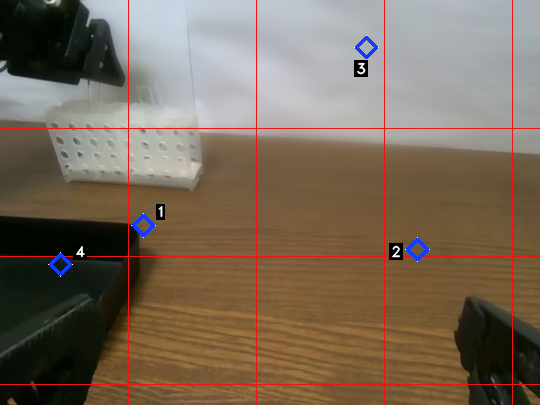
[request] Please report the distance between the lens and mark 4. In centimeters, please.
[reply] Mark 4 sits about 36.0 cm away.
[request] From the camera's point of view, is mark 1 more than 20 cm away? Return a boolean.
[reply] True
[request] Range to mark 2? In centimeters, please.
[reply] Around 38.7 cm.
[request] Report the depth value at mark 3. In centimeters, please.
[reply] I'd say 54.3 cm.
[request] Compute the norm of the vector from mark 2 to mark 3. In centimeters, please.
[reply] Roughly 32.0 cm.
